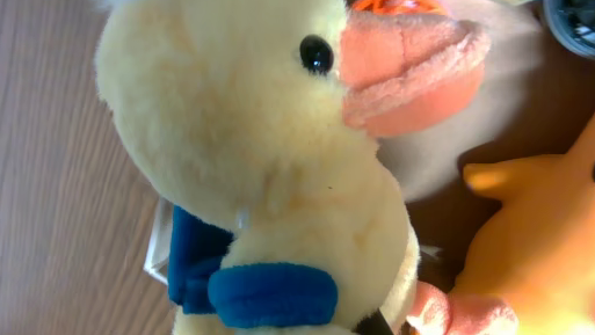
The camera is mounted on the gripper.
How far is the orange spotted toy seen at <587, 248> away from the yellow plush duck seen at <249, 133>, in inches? 4.5
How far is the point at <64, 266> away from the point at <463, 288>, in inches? 12.6
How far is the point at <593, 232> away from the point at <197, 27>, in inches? 5.1
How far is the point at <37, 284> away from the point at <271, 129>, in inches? 14.9
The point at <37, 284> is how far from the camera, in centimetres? 35.0
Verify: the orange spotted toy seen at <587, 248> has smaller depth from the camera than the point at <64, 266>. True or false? True.
